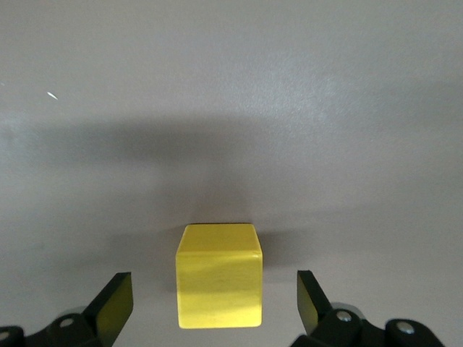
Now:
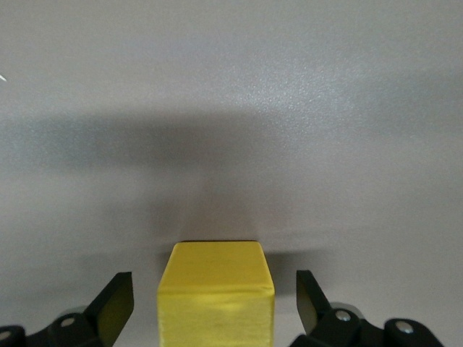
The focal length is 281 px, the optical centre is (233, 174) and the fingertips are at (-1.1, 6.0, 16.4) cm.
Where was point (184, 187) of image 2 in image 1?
[193, 180]
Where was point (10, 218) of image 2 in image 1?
[56, 205]
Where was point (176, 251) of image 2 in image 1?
[188, 231]
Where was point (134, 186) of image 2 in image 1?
[154, 180]
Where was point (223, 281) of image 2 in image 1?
[224, 249]
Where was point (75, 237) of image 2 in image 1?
[106, 220]
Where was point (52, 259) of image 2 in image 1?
[88, 238]
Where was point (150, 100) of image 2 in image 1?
[166, 110]
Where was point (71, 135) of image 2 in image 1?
[105, 140]
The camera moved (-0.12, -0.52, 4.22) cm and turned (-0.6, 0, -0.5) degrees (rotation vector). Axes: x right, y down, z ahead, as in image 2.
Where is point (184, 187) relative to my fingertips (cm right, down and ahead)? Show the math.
Match in image 1: (193, 180)
Lens distortion: small
Corrected for the turn = (193, 180) rotated by (0.6, 0, 0.5) degrees = (193, 177)
Disparity in y = 177 − 187 = -10 px
Pixels from centre = 177 − 174 = 3 px
Depth = (focal length × move down − pixels from centre × move ahead) / disparity = (281 × (-0.52) − 3 × 4.22) / (-10) = (-146.12 − 12.66) / (-10) = -158.78 / (-10) = 15.9 cm
Right of the camera = (x − centre x) × depth / focal length = (184 − 233) × 15.9 / 281 = -2.8 cm
Down from the camera = (y − centre y) × depth / focal length = (187 − 174) × 15.9 / 281 = 0.7 cm
From the fingertips = (right, down, depth) − fingertips = (-2.8, 0.7, 15.9) − (-1.1, 6.0, 16.4) = (-1.7, -5.3, -0.5) cm
Between the fingers? no
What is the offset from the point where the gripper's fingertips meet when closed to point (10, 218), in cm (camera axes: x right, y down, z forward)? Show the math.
Match in image 1: (56, 205)
Lens distortion: small
Corrected for the turn = (56, 205) rotated by (0.6, 0, 0.5) degrees = (56, 200)
Disparity in x = 56 − 10 = 46 px
Pixels from centre = 56 − 233 = -177 px
Depth = (focal length × move right − pixels from centre × move ahead) / disparity = (281 × (-0.12) − (-177) × 4.22) / 46 = (-33.72 − (-746.94)) / 46 = 713.22 / 46 = 15.5 cm
Right of the camera ≈ -12.5 cm
Down from the camera ≈ 2.5 cm
From the fingertips = (right, down, depth) − fingertips = (-12.5, 2.5, 15.5) − (-1.1, 6.0, 16.4) = (-11.4, -3.5, -0.9) cm
Between the fingers? no
